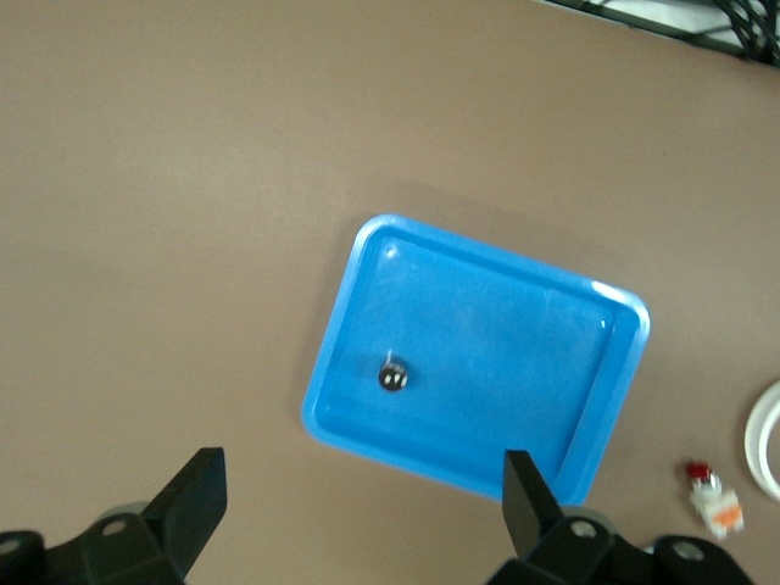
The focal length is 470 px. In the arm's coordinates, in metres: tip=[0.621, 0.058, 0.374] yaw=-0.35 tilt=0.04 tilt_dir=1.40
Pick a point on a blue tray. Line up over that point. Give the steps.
Blue tray: pixel (512, 354)
Where the gripper would land: (387, 335)
Offset right in the image ≈ 0.142 m
Offset up in the image ≈ -0.024 m
Image right, in the arm's axes = (cos(yaw), sin(yaw)) = (cos(-0.35), sin(-0.35)) = (0.939, -0.343)
Image up, in the arm's axes = (-sin(yaw), cos(yaw)) = (0.343, 0.939)
Move = offset right × image right + offset up × image up = 0.142 × (0.939, -0.343) + (-0.024) × (0.343, 0.939) = (0.125, -0.071) m
New position = tip + move = (0.621, 0.058) + (0.125, -0.071) = (0.746, -0.013) m
Length of the move = √(0.125² + (-0.071)²) = 0.144 m
Lined up before moving (within 0.02 m)? 0.144 ≥ 0.02, so no
